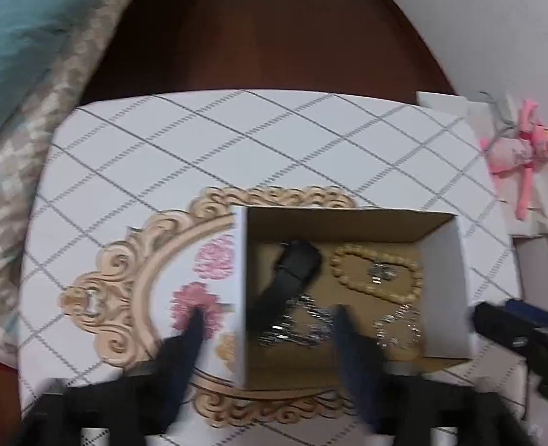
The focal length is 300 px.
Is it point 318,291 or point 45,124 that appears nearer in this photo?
point 318,291

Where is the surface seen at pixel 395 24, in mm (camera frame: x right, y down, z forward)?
(632, -1023, 1192)

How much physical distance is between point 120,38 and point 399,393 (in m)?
1.404

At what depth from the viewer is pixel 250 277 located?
0.248 metres

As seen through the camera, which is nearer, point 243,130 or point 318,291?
point 318,291

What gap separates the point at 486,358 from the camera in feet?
0.791

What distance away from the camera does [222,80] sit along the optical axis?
91.4cm

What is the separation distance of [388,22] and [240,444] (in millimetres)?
1681

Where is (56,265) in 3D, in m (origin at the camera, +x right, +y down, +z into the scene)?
(-0.214, 0.039, 0.233)

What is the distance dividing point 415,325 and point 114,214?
305 mm

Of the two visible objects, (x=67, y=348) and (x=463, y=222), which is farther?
(x=463, y=222)

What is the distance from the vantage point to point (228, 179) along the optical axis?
28.2 cm

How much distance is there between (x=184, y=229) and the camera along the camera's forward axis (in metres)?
0.260

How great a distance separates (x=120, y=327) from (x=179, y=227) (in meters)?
0.106

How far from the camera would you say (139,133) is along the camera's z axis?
0.291 m

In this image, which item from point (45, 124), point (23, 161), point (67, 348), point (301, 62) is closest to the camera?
point (67, 348)

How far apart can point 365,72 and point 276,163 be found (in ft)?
3.118

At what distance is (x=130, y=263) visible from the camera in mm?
244

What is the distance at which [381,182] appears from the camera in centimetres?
29.8

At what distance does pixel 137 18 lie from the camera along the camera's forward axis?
40.35 inches

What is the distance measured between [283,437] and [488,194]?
364mm

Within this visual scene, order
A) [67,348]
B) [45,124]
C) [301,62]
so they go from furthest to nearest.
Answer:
[301,62]
[45,124]
[67,348]

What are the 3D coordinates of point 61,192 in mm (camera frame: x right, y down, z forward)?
(-227, -35, 259)
